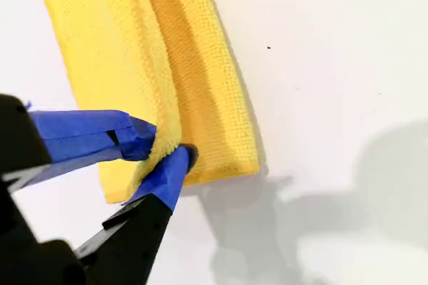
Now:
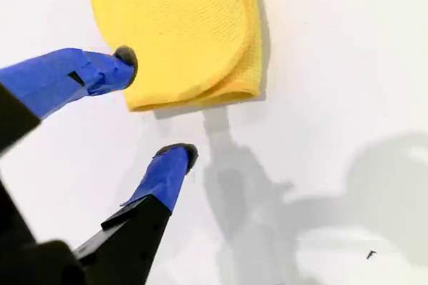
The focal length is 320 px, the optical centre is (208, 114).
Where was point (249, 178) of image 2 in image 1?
[265, 257]
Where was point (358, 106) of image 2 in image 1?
[373, 167]
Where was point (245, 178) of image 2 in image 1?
[261, 258]
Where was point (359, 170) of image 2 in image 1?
[388, 240]
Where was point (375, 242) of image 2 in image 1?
out of view
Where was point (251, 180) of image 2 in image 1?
[268, 260]
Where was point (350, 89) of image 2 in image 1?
[361, 149]
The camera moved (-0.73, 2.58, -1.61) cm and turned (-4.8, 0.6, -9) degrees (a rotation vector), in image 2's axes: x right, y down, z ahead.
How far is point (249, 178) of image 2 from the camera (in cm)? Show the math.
In image 1: (265, 257)
Lens distortion: small
Corrected for the turn = (265, 257) rotated by (4.8, -0.6, 9) degrees = (240, 232)
Shift in y = 232 - 178 = 54 px
Pixels from centre = 232 - 114 = 118 px
Depth = (focal length * move down - pixels from centre * move ahead) / shift = (320 * 2.58 - 118 * (-1.61)) / 54 = (825.6 - (-189.98)) / 54 = 1015.58 / 54 = 18.8 cm
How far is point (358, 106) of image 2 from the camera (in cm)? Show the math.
In image 1: (373, 167)
Lens distortion: small
Corrected for the turn = (373, 167) rotated by (4.8, -0.6, 9) degrees = (359, 164)
Shift in y = 164 - 106 = 58 px
Pixels from centre = 164 - 114 = 50 px
Depth = (focal length * move down - pixels from centre * move ahead) / shift = (320 * 2.58 - 50 * (-1.61)) / 58 = (825.6 - (-80.5)) / 58 = 906.1 / 58 = 15.6 cm
